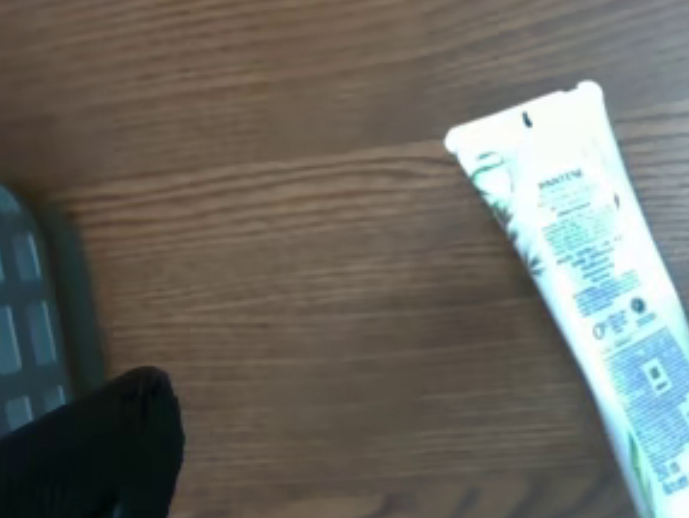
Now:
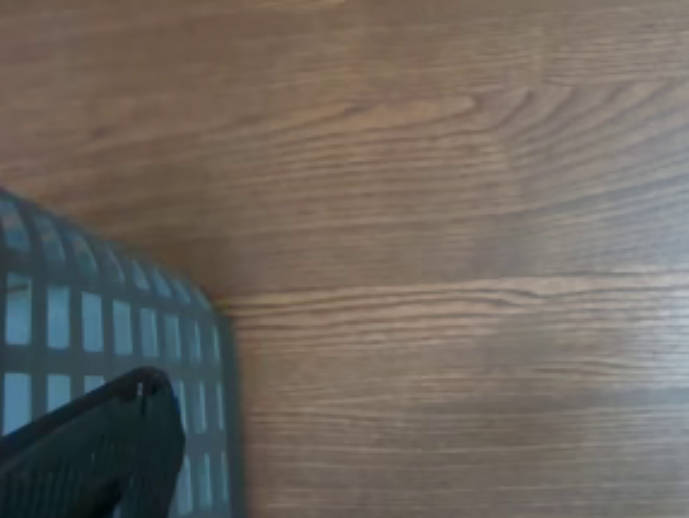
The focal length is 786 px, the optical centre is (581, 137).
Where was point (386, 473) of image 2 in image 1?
[283, 388]
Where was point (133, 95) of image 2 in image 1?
out of view
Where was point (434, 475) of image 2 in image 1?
[341, 387]
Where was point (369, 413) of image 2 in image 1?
[255, 318]
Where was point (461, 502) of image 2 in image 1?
[376, 416]
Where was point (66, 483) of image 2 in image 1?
on the gripper
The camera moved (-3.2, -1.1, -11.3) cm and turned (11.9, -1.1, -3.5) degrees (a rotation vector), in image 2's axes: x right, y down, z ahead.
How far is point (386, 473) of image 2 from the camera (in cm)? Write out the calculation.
Same point in image 1: (283, 388)
Lens distortion: small
Without the rotation = (283, 388) rotated by (-11.9, 1.1, 3.5) degrees = (252, 560)
Parallax in x = 252 - 386 = -134 px
Pixels from centre = 252 - 581 = -329 px
Depth = (focal length × move right - pixels from centre × move ahead) / parallax = (786 × (-3.2) - (-329) × (-11.3)) / (-134) = (-2515.2 - 3717.7) / (-134) = -6232.9 / (-134) = 46.5 cm
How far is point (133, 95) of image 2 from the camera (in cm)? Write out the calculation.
Same point in image 1: out of view, so can't triangulate
Depth ≈ 55.2 cm
